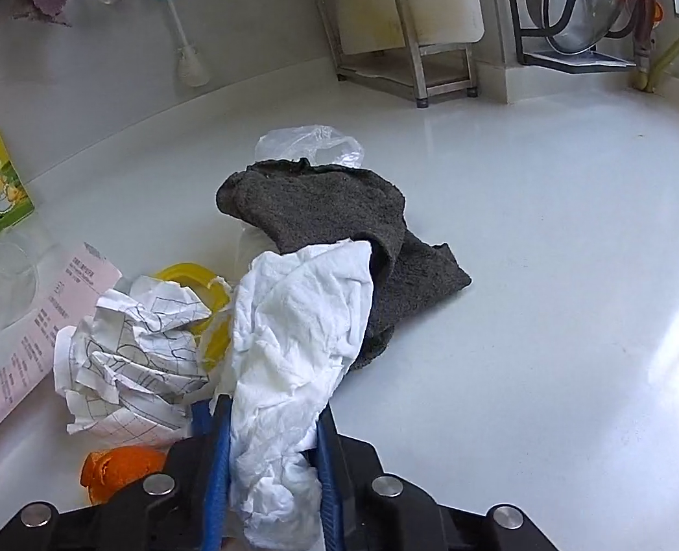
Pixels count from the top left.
How far is the point at 471,148 located from the point at 496,408? Give it in cm.

22.7cm

between the point at 499,199 and the gray cloth at 334,214 which is further from camera

The point at 499,199

Need the farther of the point at 496,408 and the point at 289,435 from the camera.

The point at 496,408

Is the point at 180,256 farther from the camera than the point at 462,260?

Yes

Quick one: depth of the point at 514,163? Give it in cm.

27.0cm

Estimate the camera's range to the point at 471,148. Give it in cm.

29.8cm

The gray cloth at 334,214 to the point at 462,260, how far? Give it in cm.

7.3cm

